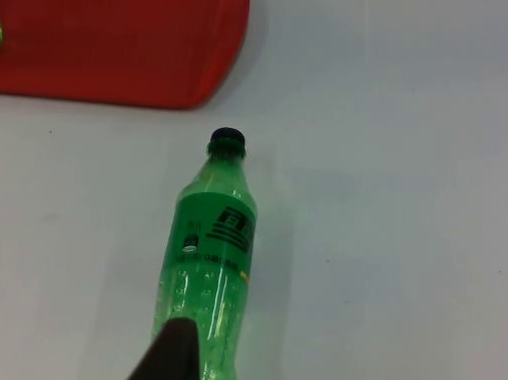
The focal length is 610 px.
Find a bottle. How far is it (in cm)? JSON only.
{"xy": [207, 259], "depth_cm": 39.2}
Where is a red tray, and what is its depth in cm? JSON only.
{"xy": [107, 25], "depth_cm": 65.2}
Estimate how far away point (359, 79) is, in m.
0.596
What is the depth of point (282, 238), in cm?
47.4
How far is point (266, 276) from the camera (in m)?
0.452
